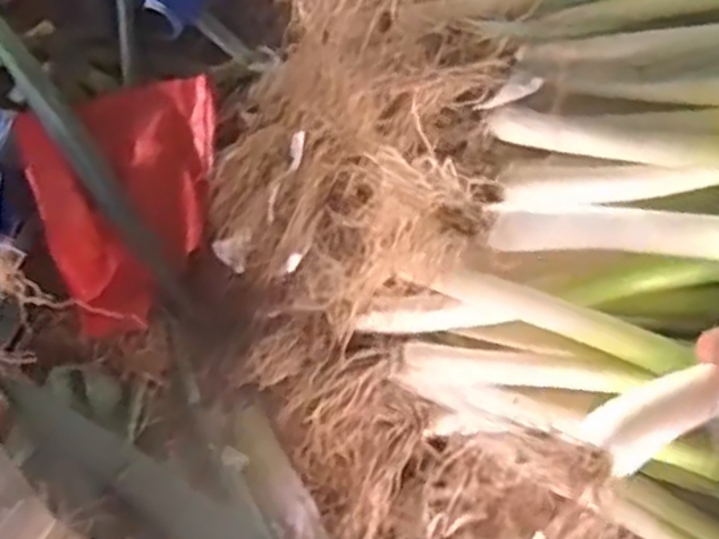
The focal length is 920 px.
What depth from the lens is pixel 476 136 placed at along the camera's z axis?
2.197ft

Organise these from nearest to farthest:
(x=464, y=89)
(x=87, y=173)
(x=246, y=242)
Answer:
(x=464, y=89)
(x=246, y=242)
(x=87, y=173)

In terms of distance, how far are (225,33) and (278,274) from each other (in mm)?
347

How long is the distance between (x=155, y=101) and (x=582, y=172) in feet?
1.401

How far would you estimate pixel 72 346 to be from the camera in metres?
0.803

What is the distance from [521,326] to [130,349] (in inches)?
13.50

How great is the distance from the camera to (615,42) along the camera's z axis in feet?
2.150

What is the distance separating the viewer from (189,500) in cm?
74.7

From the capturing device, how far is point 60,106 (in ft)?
2.884

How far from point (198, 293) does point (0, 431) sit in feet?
0.673

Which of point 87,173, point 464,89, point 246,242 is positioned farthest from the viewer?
point 87,173

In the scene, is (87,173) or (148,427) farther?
(87,173)

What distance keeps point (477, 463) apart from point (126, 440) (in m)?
0.300

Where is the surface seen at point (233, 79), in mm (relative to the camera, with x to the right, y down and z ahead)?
(-126, -189, 912)

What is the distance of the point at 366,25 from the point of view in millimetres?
679

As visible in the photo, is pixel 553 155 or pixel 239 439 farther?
pixel 239 439

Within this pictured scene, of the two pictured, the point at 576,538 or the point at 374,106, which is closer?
the point at 374,106

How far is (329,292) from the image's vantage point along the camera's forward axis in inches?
25.22

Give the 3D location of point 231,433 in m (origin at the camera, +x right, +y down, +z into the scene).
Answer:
(-0.110, 0.142, 0.793)

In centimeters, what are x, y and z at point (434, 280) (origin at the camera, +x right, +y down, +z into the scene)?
(5.3, 0.8, 64.3)

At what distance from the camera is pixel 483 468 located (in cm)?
78.9

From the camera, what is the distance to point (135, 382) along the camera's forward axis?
787 millimetres

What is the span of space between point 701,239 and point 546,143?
0.192 meters
